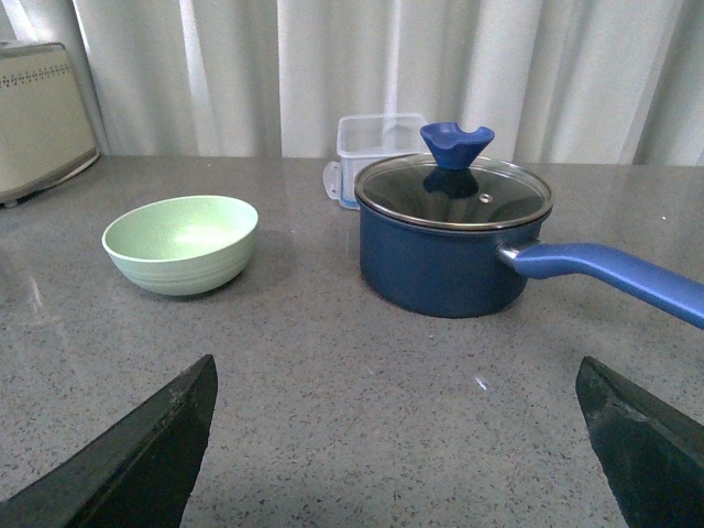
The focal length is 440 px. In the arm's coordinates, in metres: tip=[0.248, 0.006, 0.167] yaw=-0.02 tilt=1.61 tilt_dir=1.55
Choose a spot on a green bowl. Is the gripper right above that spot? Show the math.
Green bowl: at (182, 243)
Where the gripper would land: below the image
Offset right in the image ≈ -0.186 m
Offset up in the image ≈ 0.327 m
Image right, in the arm's axes = (cos(yaw), sin(yaw)) = (cos(-0.02), sin(-0.02)) = (1.000, -0.020)
Image up, in the arm's axes = (-sin(yaw), cos(yaw)) = (0.020, 1.000)
Move = offset right × image right + offset up × image up = -0.186 × (1.000, -0.020) + 0.327 × (0.020, 1.000) = (-0.179, 0.331) m
Target = tip + move = (0.248, 0.006) + (-0.179, 0.331) = (0.069, 0.337) m
Length of the move = √((-0.179)² + 0.331²) = 0.376 m
Lined up (within 0.02 m)? 0.376 ≥ 0.02, so no
